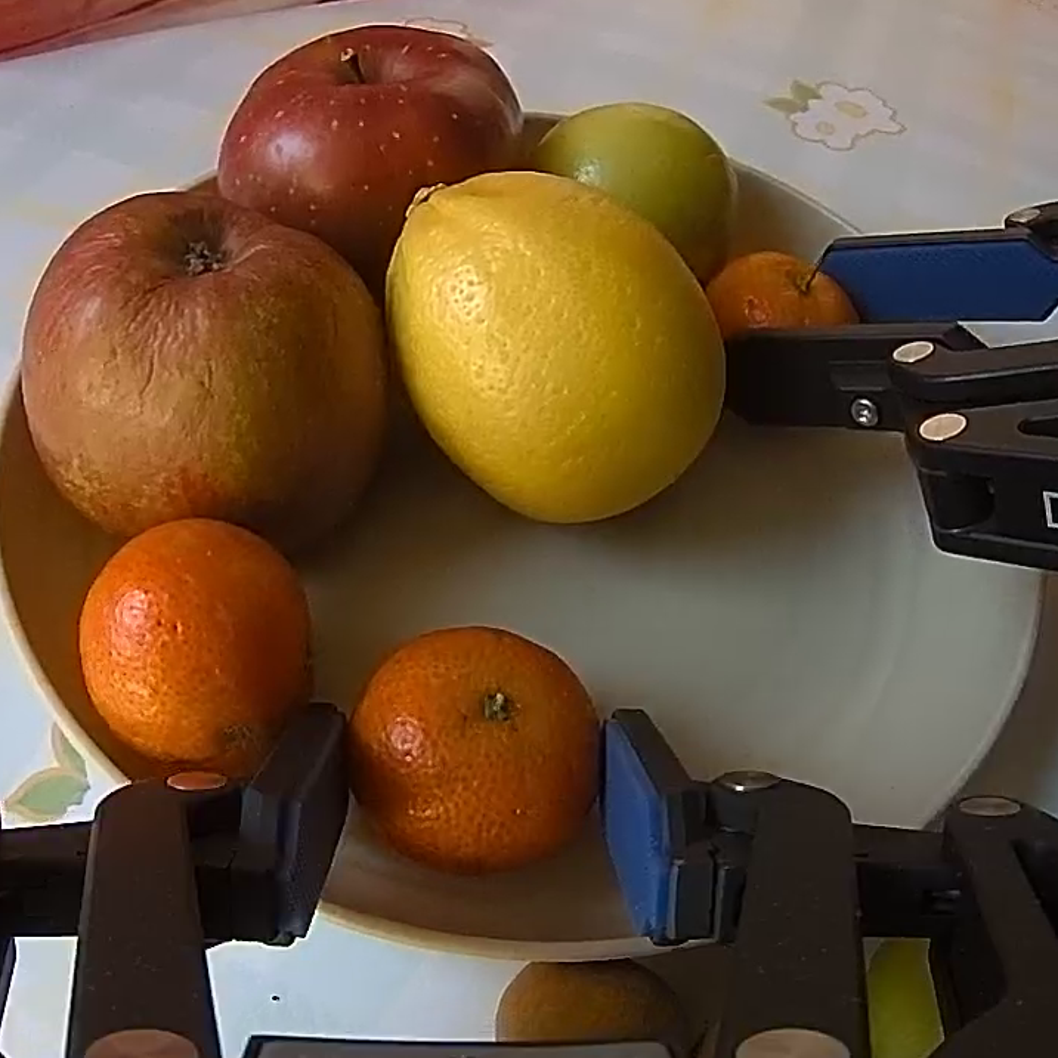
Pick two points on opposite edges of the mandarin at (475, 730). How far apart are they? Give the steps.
True size ~ 3.5 cm
Endpoints: (475, 627), (475, 875)
Size in pixels = 875 - 627 = 248 px
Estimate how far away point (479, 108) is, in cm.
20.8
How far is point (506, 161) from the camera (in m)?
0.210
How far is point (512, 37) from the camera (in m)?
0.343
